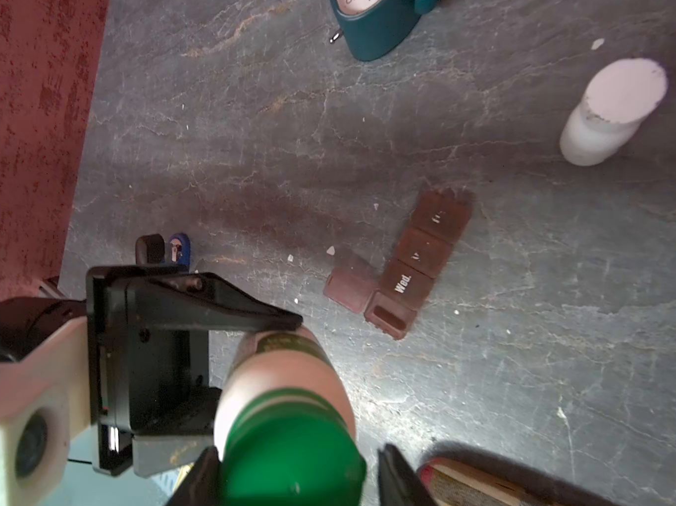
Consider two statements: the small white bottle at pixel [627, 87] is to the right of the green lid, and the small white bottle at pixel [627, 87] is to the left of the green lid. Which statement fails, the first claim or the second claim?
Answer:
the second claim
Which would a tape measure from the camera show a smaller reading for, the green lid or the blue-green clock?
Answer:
the green lid
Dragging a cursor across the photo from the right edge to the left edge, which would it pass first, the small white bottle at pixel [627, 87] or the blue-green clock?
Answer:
the small white bottle
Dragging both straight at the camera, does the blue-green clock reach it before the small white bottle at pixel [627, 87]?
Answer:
no
